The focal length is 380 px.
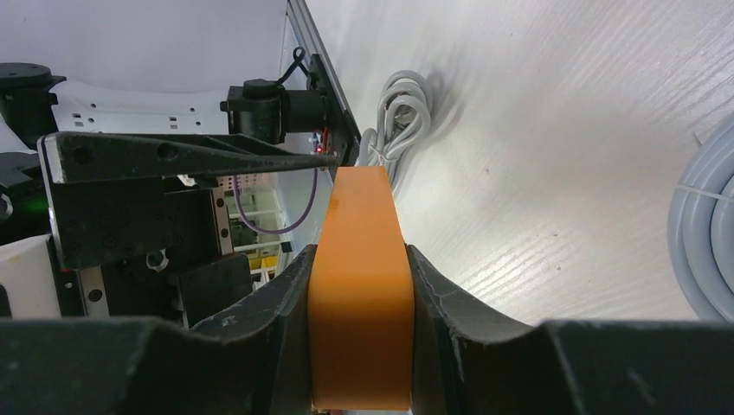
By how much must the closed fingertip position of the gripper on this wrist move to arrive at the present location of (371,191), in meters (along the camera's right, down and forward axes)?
(0.005, -0.026, 0.042)

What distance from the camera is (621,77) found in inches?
7.12

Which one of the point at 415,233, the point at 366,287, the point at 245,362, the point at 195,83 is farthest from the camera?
the point at 195,83

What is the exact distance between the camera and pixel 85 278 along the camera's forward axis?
0.174 metres

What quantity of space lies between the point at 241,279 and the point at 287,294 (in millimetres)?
161

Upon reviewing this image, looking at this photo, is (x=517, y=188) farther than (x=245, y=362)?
Yes

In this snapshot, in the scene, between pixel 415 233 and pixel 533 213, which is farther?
pixel 415 233

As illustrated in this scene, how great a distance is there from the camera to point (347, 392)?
0.108 m

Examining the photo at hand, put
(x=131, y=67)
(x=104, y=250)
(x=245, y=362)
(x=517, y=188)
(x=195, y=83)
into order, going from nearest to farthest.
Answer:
(x=245, y=362) → (x=104, y=250) → (x=517, y=188) → (x=131, y=67) → (x=195, y=83)

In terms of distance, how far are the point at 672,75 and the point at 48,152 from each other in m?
0.268

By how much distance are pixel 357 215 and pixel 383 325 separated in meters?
0.062

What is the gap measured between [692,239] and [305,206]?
684mm

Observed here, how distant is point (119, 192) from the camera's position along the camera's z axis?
18.1 cm

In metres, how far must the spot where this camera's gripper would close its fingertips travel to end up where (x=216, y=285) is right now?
0.120

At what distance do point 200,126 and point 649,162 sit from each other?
1.537ft

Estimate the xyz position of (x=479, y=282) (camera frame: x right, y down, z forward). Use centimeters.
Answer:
(9.1, 5.8, 29.7)

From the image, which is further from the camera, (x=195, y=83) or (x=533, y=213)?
(x=195, y=83)

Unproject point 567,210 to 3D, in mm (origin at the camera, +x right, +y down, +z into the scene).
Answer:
(118, 1, 216)

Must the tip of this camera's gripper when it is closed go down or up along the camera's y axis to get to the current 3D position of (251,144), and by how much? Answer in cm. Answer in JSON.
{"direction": "up", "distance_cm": 5.6}

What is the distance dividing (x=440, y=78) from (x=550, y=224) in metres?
0.155

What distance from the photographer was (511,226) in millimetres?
259

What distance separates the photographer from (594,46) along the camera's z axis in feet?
0.626

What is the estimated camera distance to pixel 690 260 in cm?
13.1

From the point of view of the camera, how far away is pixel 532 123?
0.759 ft

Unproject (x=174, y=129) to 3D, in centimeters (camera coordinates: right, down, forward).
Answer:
(-24.1, -10.1, 47.0)

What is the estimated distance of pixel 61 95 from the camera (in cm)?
42.1

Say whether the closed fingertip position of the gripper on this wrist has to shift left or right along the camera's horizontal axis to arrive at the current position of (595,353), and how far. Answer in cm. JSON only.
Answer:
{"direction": "right", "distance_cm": 2.2}
